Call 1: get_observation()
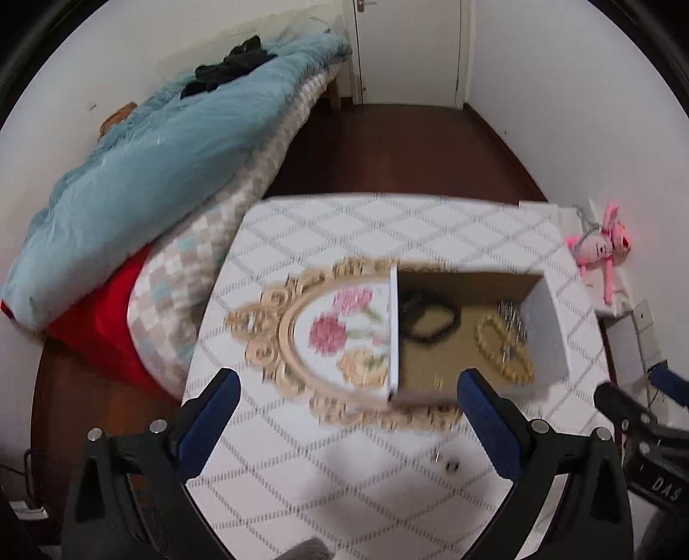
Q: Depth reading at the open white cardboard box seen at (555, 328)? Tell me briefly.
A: Maybe 8.1 in.
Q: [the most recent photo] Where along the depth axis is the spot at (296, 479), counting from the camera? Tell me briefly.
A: 8.4 in.
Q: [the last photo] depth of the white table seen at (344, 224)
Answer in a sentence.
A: It's about 15.1 in away.
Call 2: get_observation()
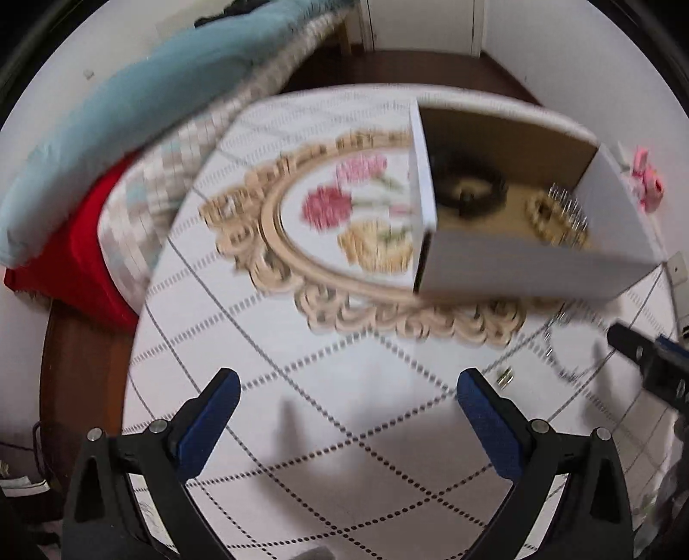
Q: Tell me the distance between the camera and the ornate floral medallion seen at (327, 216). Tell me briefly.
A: Maybe 8.0 in.
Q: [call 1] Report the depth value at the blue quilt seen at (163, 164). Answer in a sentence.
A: It's 12.4 in away.
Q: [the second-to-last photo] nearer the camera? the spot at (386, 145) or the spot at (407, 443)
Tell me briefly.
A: Closer: the spot at (407, 443)
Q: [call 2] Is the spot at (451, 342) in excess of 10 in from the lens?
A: no
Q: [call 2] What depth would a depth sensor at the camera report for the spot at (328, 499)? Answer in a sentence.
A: I'd say 4.9 in.
